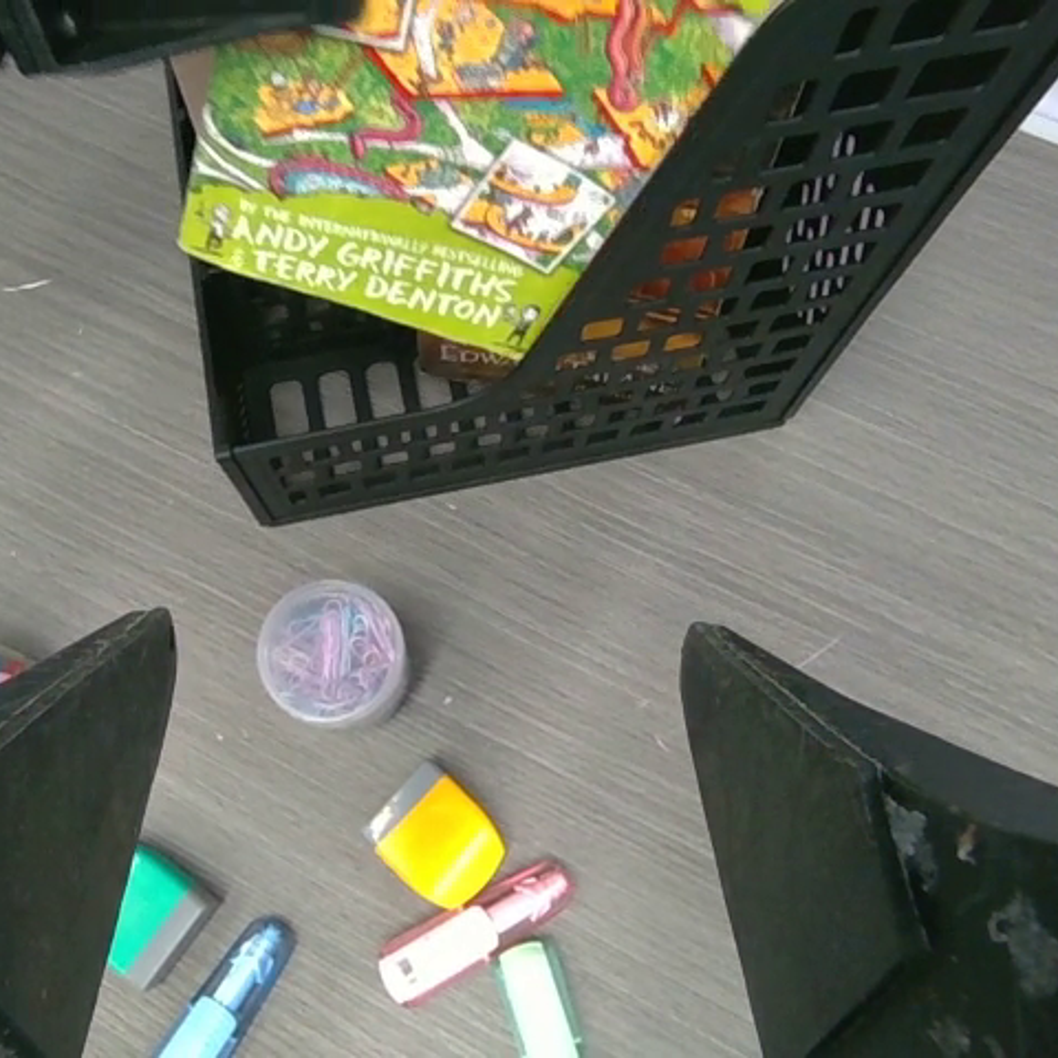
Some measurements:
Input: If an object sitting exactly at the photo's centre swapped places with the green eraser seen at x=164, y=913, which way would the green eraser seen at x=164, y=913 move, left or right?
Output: right
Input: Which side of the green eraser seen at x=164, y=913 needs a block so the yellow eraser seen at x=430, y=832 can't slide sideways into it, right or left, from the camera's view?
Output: right
